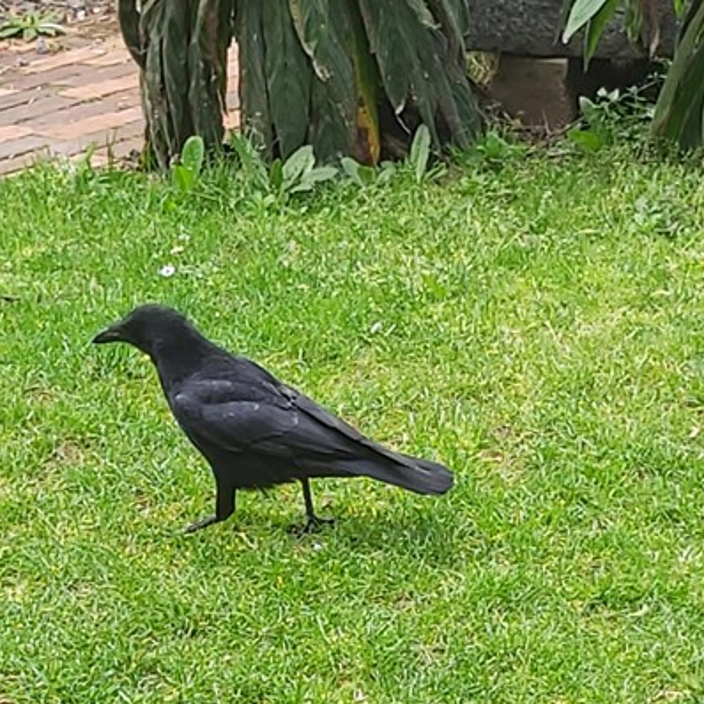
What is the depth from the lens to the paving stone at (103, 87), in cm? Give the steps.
Edge pixels: (59, 95), (138, 78)
Physical size across the view ≈ 38.3 cm
Size in the image = sqrt((138 - 59)^2 + (95 - 78)^2) = 81 px
Focal length ≈ 1640 px
Distance from the camera = focal length * physical size / size in the image = 1640 * 38.3 / 81 = 775.5 cm
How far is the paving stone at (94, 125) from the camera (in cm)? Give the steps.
Edge pixels: (49, 136), (141, 112)
Physical size across the view ≈ 41.3 cm
Size in the image = sqrt((141 - 49)^2 + (136 - 112)^2) = 95 px
Distance from the camera = focal length * physical size / size in the image = 1640 * 41.3 / 95 = 713.0 cm
